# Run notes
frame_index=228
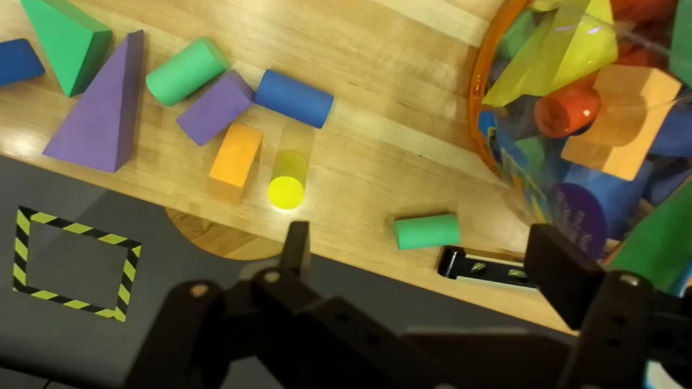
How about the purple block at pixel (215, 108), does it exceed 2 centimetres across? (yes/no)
yes
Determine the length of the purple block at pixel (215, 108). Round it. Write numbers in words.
eight centimetres
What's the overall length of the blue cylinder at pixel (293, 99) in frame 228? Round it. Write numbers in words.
seven centimetres
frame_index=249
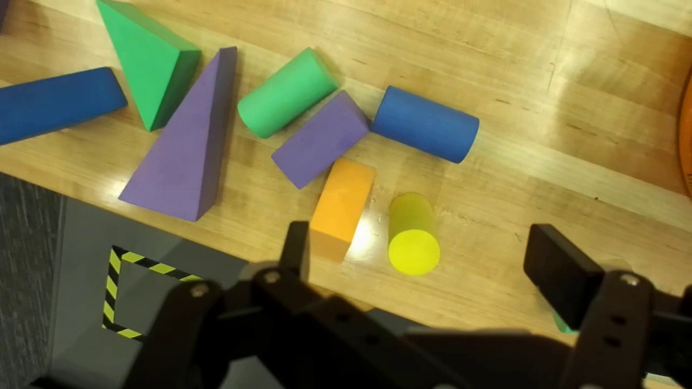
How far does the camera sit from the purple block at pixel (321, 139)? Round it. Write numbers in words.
thirty-one centimetres
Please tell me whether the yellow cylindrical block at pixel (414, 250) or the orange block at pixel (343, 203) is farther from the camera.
the orange block
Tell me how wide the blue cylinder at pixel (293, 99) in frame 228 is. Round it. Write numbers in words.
four centimetres
